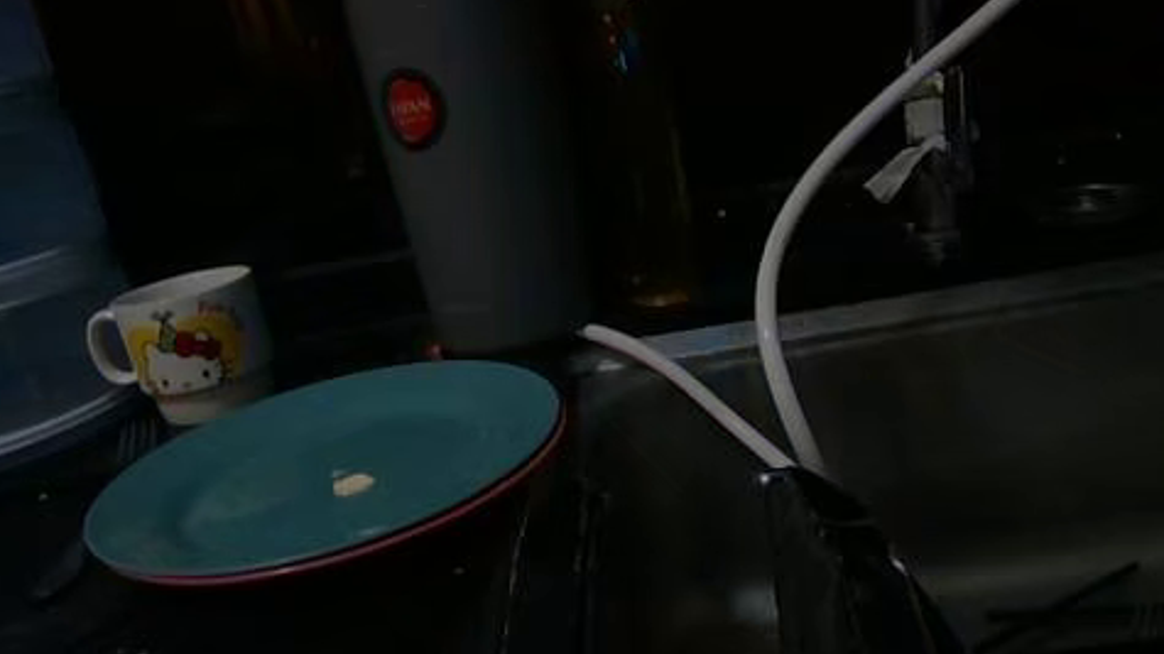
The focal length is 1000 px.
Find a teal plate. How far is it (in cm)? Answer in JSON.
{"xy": [327, 471], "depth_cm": 51.3}
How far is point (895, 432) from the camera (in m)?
0.669
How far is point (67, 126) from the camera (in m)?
0.664
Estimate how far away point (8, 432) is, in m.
0.613
